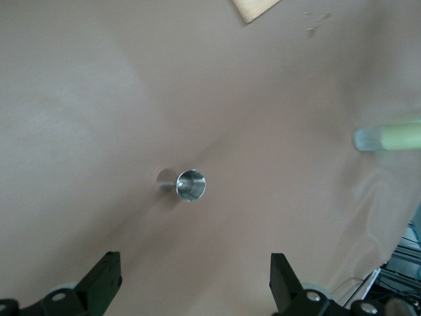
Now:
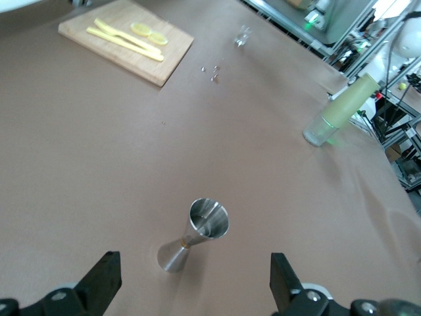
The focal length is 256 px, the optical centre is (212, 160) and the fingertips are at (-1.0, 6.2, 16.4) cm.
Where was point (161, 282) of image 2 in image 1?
[152, 191]
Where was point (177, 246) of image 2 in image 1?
[172, 178]
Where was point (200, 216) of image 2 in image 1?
[191, 177]
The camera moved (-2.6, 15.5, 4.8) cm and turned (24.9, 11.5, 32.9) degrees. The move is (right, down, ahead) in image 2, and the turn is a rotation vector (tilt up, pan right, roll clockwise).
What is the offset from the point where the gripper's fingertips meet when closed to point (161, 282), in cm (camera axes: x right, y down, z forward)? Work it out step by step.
In image 1: (152, 191)
Lens distortion: small
Corrected for the turn = (152, 191) rotated by (-24.9, -11.5, -32.9) degrees = (150, 375)
Shift in y = 375 − 282 = 93 px
Pixels from centre = 375 − 160 = 215 px
Depth = (focal length × move down − pixels from centre × move ahead) ÷ shift = (256 × 15.5 − 215 × 4.8) ÷ 93 = (3968 − 1032) ÷ 93 = 2936 ÷ 93 = 31.6 cm
Right of the camera ≈ -6.4 cm
Down from the camera ≈ 15.2 cm
From the fingertips = (right, down, depth) − fingertips = (-6.4, 15.2, 31.6) − (-1.0, 6.2, 16.4) = (-5.4, 9.0, 15.2) cm
Would the fingertips close on that exact spot? no
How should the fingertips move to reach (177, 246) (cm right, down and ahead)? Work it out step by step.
In image 1: (172, 178)
Lens distortion: small
Corrected for the turn = (172, 178) rotated by (-24.9, -11.5, -32.9) degrees = (164, 341)
Shift in y = 341 − 246 = 95 px
Pixels from centre = 341 − 160 = 181 px
Depth = (focal length × move down − pixels from centre × move ahead) ÷ shift = (256 × 15.5 − 181 × 4.8) ÷ 95 = (3968 − 868.8) ÷ 95 = 3099.2 ÷ 95 = 32.6 cm
Right of the camera = (x − centre x) × depth ÷ focal length = (177 − 212) × 32.6 ÷ 256 = -4.5 cm
Down from the camera = (y − centre y) × depth ÷ focal length = (246 − 160) × 32.6 ÷ 256 = 11.0 cm
From the fingertips = (right, down, depth) − fingertips = (-4.5, 11.0, 32.6) − (-1.0, 6.2, 16.4) = (-3.5, 4.8, 16.2) cm
Would the fingertips close on that exact spot? no
